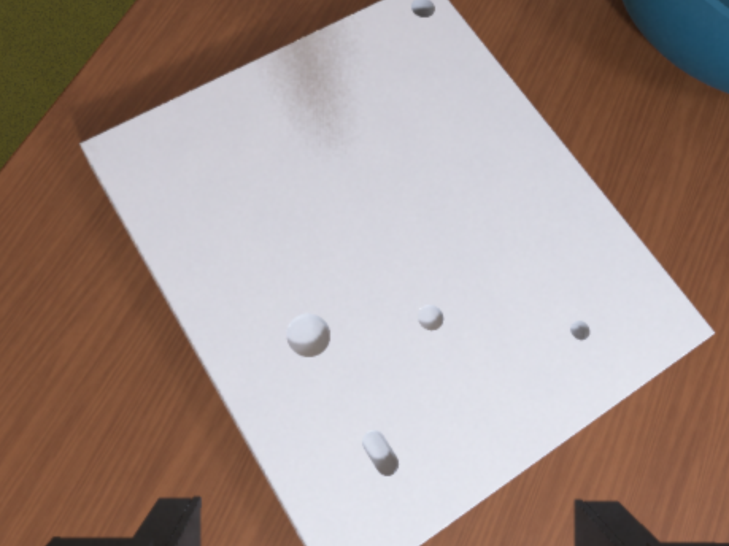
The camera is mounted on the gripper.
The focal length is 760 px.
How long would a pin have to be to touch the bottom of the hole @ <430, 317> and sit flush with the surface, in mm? 4 millimetres
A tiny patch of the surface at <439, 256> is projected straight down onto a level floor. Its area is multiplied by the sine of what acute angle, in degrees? 90 deg
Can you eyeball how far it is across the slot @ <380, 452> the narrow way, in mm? 9 millimetres
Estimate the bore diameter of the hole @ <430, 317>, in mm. 10 millimetres
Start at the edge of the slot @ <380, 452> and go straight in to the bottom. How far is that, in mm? 7 millimetres
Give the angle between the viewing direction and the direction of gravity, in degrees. 19 deg
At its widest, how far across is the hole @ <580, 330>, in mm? 8 millimetres
